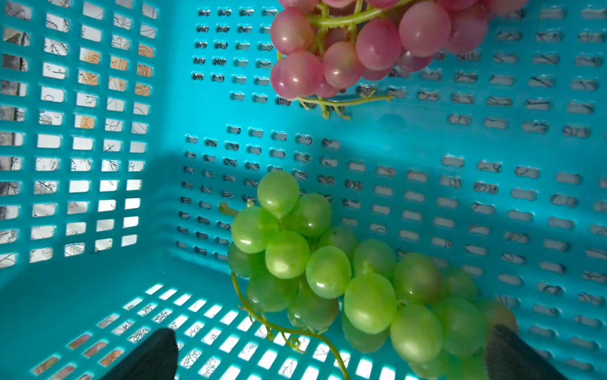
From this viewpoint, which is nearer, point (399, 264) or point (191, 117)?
point (399, 264)

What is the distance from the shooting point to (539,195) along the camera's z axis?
143 mm

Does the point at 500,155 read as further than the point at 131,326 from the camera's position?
No

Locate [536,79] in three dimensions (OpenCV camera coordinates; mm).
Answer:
(110, -48, 138)

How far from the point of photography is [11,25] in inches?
6.15

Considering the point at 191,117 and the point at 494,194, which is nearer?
the point at 494,194

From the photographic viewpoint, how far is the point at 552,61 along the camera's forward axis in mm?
135

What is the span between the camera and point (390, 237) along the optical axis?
0.570ft

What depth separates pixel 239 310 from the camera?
0.207 meters

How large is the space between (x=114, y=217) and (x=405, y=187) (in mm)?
185

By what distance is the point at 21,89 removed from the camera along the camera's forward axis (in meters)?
0.167

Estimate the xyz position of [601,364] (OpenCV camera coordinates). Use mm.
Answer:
(136, 74, 140)

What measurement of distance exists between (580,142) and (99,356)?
0.254 m

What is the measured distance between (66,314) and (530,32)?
10.96 inches

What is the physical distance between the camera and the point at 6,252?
177 millimetres

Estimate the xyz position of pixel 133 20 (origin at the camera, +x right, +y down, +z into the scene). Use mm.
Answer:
(-106, -100, 201)

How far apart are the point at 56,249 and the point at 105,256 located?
1.08 inches

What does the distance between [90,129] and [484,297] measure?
23.6 centimetres

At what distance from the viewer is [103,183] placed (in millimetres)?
214

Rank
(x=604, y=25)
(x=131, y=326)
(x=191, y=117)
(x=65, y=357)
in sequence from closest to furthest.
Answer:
(x=604, y=25), (x=65, y=357), (x=131, y=326), (x=191, y=117)

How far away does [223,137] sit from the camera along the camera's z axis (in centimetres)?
21.1

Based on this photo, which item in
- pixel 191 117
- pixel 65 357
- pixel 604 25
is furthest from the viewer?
pixel 191 117

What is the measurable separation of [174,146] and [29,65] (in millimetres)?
83
